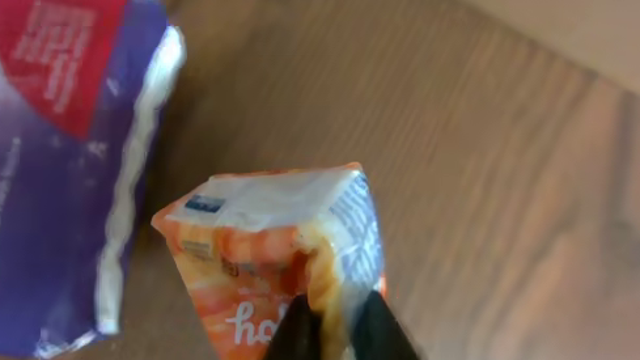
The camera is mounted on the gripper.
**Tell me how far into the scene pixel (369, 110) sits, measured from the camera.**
0.21m.

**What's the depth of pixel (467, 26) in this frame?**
0.23m.

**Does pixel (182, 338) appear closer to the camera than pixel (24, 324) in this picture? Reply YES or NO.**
NO.

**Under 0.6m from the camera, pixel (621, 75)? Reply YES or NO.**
YES.

